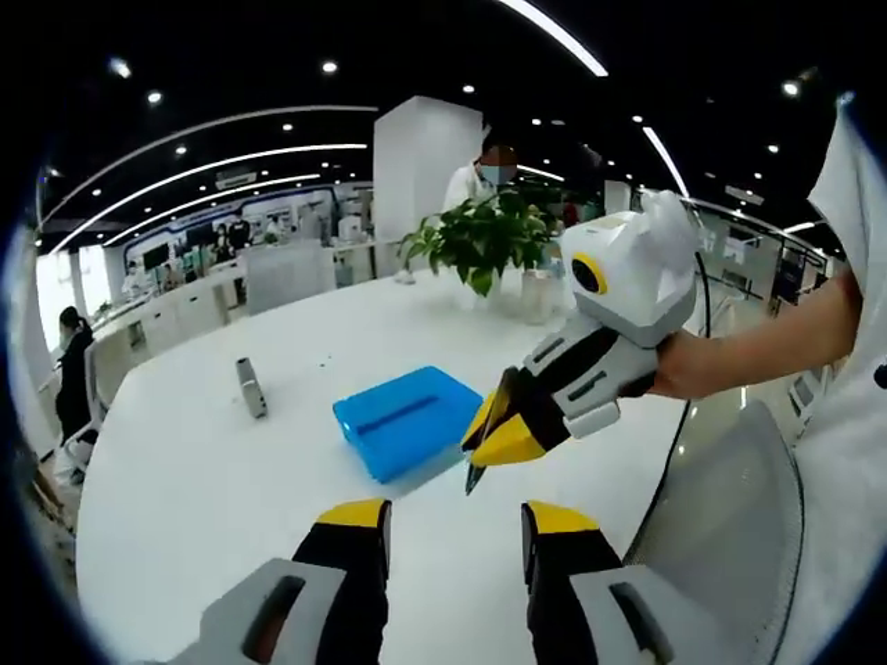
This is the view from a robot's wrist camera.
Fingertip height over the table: 18 centimetres
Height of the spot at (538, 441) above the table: 16 centimetres
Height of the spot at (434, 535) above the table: 0 centimetres
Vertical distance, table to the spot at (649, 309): 24 centimetres
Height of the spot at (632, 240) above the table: 28 centimetres
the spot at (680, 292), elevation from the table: 26 centimetres
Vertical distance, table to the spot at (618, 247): 27 centimetres
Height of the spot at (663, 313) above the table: 24 centimetres
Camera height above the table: 28 centimetres
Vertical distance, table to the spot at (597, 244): 27 centimetres
